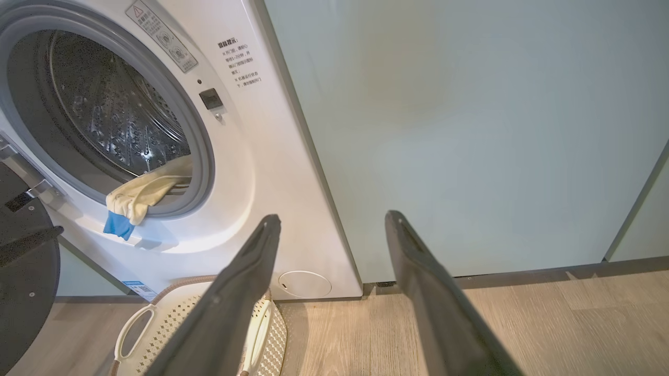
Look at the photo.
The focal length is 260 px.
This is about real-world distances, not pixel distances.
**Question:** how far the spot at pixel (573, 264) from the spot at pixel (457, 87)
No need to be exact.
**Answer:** About 0.41 m, straight-line.

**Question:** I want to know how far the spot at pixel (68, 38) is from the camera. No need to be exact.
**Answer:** The spot at pixel (68, 38) sits about 0.36 m away.

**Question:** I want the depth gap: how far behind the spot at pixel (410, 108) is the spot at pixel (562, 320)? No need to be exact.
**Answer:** Roughly 0.16 m.

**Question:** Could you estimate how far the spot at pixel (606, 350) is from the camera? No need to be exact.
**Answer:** 0.39 m or so.

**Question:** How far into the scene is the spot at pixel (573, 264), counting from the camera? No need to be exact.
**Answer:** Somewhere near 0.43 m.

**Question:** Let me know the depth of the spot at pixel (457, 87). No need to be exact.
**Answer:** Close to 0.26 m.

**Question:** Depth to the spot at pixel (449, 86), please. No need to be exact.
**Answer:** I'd say 0.26 m.

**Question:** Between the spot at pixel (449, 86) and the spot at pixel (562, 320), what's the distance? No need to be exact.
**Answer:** roughly 0.48 m

